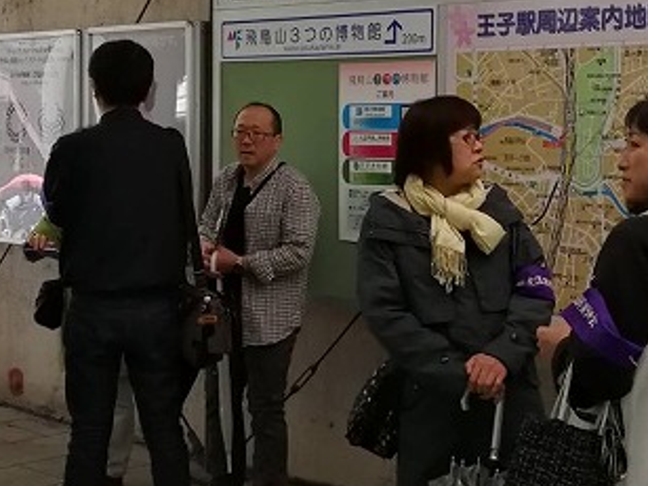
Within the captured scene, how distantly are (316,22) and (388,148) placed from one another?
2.04ft

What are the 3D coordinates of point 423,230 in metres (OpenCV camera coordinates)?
(0.24, -0.03, 2.72)

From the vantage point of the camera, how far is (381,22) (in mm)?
4253

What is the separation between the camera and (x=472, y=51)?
399 centimetres

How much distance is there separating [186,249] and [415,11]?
1.22 m

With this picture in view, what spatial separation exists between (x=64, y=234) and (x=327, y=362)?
1.76 meters

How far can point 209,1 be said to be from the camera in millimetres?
5450

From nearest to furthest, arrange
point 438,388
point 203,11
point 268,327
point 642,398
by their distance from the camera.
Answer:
1. point 642,398
2. point 438,388
3. point 268,327
4. point 203,11

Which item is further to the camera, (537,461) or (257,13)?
(257,13)

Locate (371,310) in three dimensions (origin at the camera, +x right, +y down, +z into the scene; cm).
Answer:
(11, 16, 274)

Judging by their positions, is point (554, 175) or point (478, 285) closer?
point (478, 285)

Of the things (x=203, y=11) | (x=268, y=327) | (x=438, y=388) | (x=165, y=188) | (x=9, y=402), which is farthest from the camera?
(x=9, y=402)

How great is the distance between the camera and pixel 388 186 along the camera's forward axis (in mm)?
4314

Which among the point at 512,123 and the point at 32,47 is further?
the point at 32,47

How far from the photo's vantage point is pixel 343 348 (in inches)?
200

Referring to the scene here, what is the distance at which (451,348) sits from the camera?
8.89 feet

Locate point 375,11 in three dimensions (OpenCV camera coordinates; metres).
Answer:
(0.20, -0.88, 4.27)

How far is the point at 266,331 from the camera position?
14.6 ft

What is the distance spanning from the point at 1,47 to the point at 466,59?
327cm

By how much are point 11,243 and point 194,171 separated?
160 centimetres

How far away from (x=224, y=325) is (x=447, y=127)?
4.75 ft

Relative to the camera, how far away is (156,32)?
5.44 meters

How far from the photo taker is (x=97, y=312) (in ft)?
12.2
